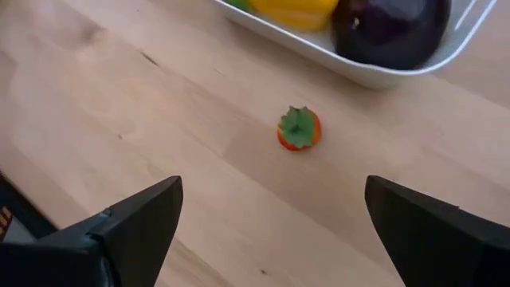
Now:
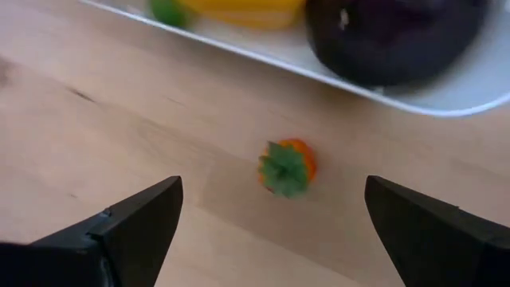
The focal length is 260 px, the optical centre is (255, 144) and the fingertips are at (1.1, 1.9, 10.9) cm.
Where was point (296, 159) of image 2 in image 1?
[308, 121]
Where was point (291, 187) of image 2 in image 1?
[300, 140]
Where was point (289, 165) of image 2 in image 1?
[302, 125]
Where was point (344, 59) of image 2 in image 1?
[353, 49]
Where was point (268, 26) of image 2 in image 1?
[306, 26]
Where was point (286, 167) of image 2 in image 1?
[299, 126]
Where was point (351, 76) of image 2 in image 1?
[357, 60]
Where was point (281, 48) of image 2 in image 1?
[311, 43]
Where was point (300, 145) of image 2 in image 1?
[313, 114]
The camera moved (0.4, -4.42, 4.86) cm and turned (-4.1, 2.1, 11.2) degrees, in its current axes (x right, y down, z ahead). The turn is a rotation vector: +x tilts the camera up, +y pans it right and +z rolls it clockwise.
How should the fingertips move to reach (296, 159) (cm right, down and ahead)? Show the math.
Same point in image 1: (308, 121)
Lens distortion: small
With the camera's turn undone = (308, 121) rotated by (4.1, -2.1, -11.2) degrees = (291, 93)
Disparity in y = 93 - 159 = -66 px
Pixels from centre = 93 - 144 = -51 px
Depth = (focal length · move down - pixels from centre · move ahead) / disparity = (260 · (-4.42) - (-51) · 4.86) / (-66) = (-1149.2 - (-247.86)) / (-66) = -901.34 / (-66) = 13.7 cm
Right of the camera = (x - centre x) · depth / focal length = (296 - 255) · 13.7 / 260 = 2.2 cm
Down from the camera = (y - centre y) · depth / focal length = (159 - 144) · 13.7 / 260 = 0.8 cm
From the fingertips = (right, down, depth) - fingertips = (2.2, 0.8, 13.7) - (1.1, 1.9, 10.9) = (1.1, -1.1, 2.8) cm
Between the fingers? no
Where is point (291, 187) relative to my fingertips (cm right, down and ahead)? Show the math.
Same point in image 1: (300, 140)
Lens distortion: small
With the camera's turn undone = (300, 140) rotated by (4.1, -2.1, -11.2) degrees = (287, 114)
Disparity in y = 114 - 187 = -73 px
Pixels from centre = 114 - 144 = -30 px
Depth = (focal length · move down - pixels from centre · move ahead) / disparity = (260 · (-4.42) - (-30) · 4.86) / (-73) = (-1149.2 - (-145.8)) / (-73) = -1003.4 / (-73) = 13.7 cm
Right of the camera = (x - centre x) · depth / focal length = (291 - 255) · 13.7 / 260 = 1.9 cm
Down from the camera = (y - centre y) · depth / focal length = (187 - 144) · 13.7 / 260 = 2.3 cm
From the fingertips = (right, down, depth) - fingertips = (1.9, 2.3, 13.7) - (1.1, 1.9, 10.9) = (0.8, 0.4, 2.8) cm
Between the fingers? no
